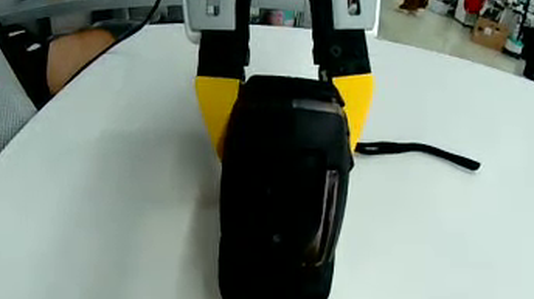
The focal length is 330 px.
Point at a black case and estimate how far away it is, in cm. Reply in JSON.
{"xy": [278, 194], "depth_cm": 9.9}
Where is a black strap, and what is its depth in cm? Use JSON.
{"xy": [424, 147], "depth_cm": 23.6}
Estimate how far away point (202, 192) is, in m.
0.187
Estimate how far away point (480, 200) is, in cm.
20.3
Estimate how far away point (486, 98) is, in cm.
34.7
